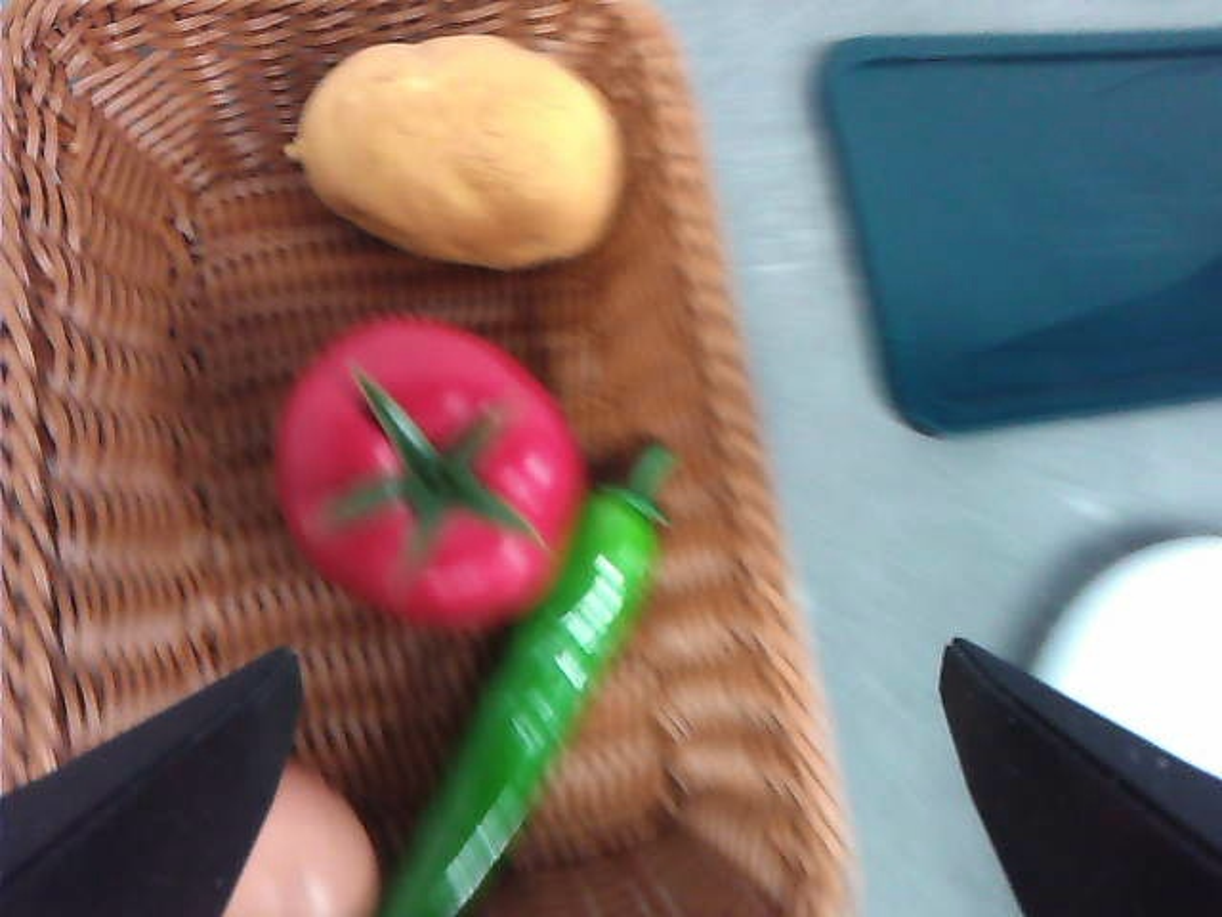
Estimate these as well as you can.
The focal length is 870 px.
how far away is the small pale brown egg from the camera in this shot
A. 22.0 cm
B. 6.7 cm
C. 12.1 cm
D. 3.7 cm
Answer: A.
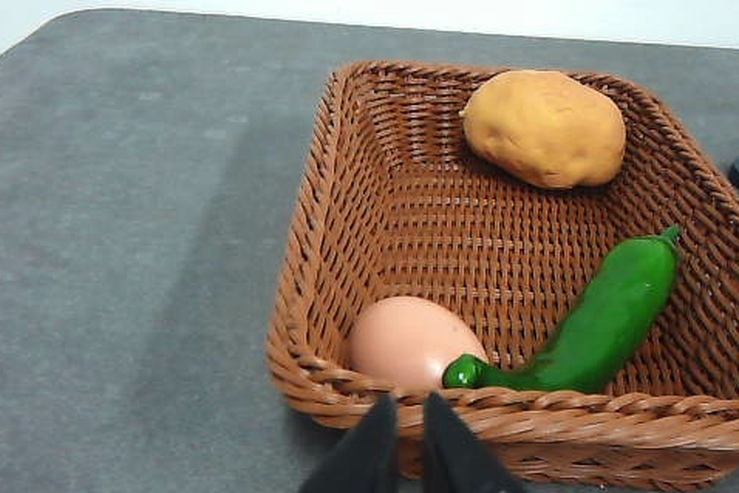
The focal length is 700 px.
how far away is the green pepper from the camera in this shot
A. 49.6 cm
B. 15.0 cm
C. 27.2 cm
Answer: C.
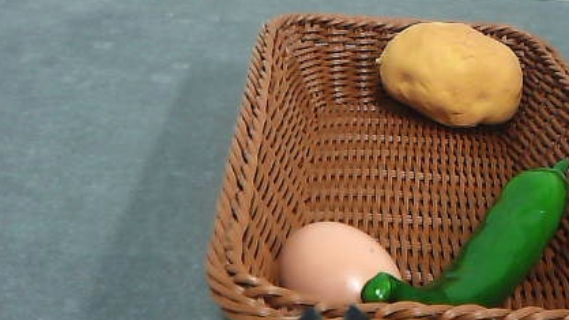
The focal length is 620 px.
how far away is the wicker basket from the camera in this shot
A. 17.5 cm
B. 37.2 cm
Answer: B.
